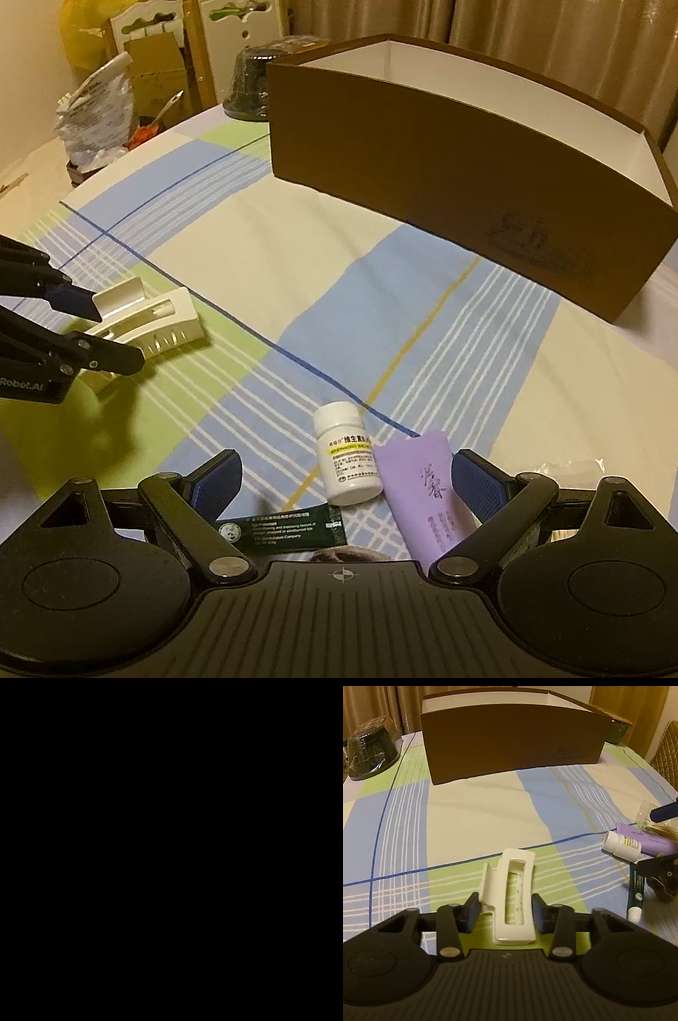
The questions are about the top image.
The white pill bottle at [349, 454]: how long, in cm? The span of the white pill bottle at [349, 454] along its longest direction is 5.0 centimeters.
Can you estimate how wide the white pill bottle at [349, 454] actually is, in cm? To grasp the white pill bottle at [349, 454], the gripper must open about 2.6 centimeters.
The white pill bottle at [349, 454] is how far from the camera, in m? The distance between the lens and the white pill bottle at [349, 454] is 0.170 meters.
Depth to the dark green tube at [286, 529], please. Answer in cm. The distance between the lens and the dark green tube at [286, 529] is 16.4 centimeters.
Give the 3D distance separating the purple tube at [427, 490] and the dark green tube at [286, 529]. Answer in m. The segment joining the purple tube at [427, 490] and the dark green tube at [286, 529] has a length of 0.068 meters.
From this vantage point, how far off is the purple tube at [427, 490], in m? The purple tube at [427, 490] sits 0.174 meters from the camera.
